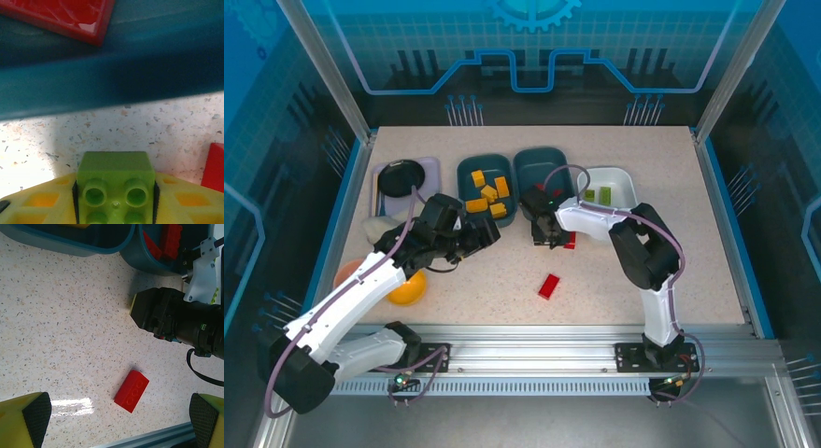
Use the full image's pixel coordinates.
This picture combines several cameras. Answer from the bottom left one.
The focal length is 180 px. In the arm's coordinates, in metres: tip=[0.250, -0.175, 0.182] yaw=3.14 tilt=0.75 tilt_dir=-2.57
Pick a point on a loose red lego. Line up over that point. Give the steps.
Loose red lego: at (131, 390)
Going straight down, the gripper lands at: (36, 353)
Offset right in the image ≈ 0.140 m
Offset up in the image ≈ -0.076 m
Image right, in the arm's axes = (cos(yaw), sin(yaw)) = (cos(3.14), sin(3.14)) = (-1.000, 0.002)
Image up, in the arm's axes = (-sin(yaw), cos(yaw)) = (-0.002, -1.000)
Move = offset right × image right + offset up × image up = 0.140 × (-1.000, 0.002) + (-0.076) × (-0.002, -1.000) = (-0.140, 0.076) m
Goal = tip + move = (0.250, -0.175) + (-0.140, 0.076) = (0.110, -0.099) m
Distance to move = √((-0.140)² + 0.076²) = 0.159 m
Lined up to begin with (within 0.02 m)? 0.159 ≥ 0.02, so no
